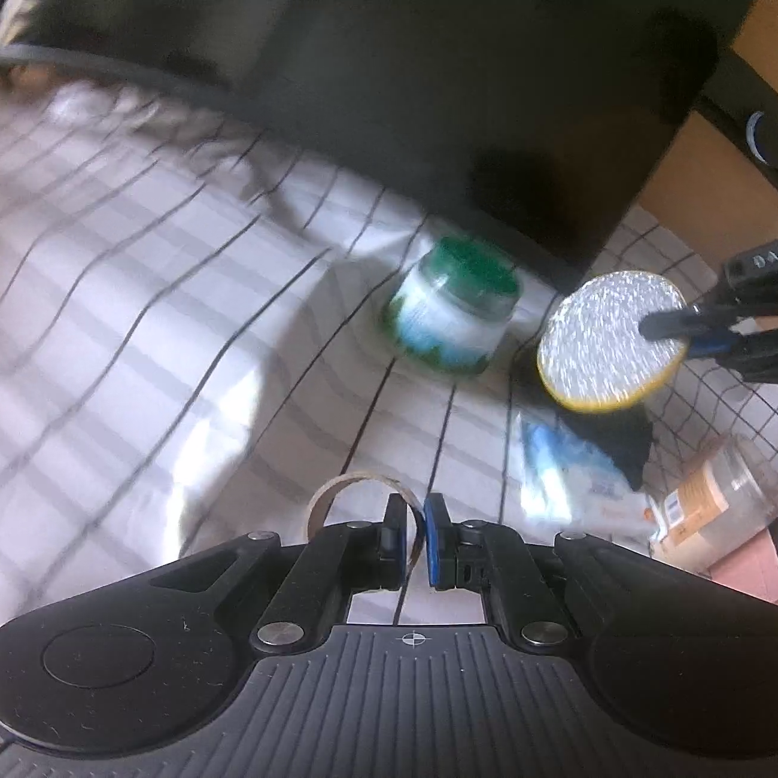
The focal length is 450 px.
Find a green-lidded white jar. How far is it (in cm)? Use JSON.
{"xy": [448, 314], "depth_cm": 28.1}
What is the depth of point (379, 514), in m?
0.23
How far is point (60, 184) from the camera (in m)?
0.22
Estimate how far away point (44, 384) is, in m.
0.17
